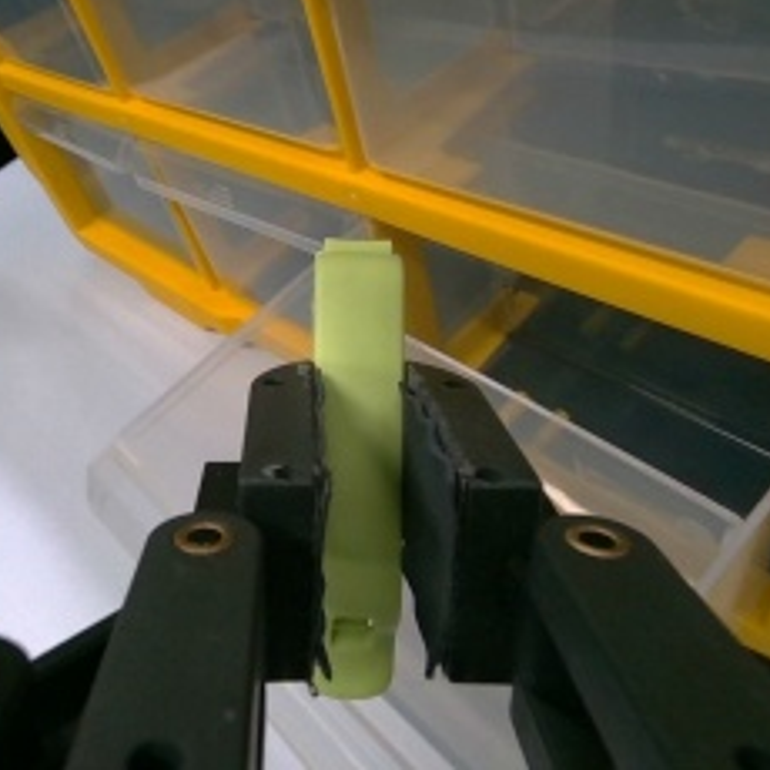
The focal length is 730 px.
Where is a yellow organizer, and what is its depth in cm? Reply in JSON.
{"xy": [684, 142], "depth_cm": 11.9}
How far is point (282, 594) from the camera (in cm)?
7.4
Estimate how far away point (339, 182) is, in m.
0.20
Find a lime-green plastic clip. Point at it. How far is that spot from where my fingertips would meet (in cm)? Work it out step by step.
Where the fingertips would meet: pixel (340, 423), depth ~ 11.2 cm
Lime-green plastic clip: pixel (356, 266), depth ~ 9.3 cm
Forward = object depth - fingertip depth = 9.3 - 11.2 = -1.9 cm
Right of the fingertips ~ 0.1 cm
Down from the fingertips ~ -2.2 cm
Straight-line distance = sqrt(forward**2 + right**2 + down**2) = sqrt((-1.9)**2 + 0.1**2 + (-2.2)**2) = 2.9 cm
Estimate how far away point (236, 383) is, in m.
0.19
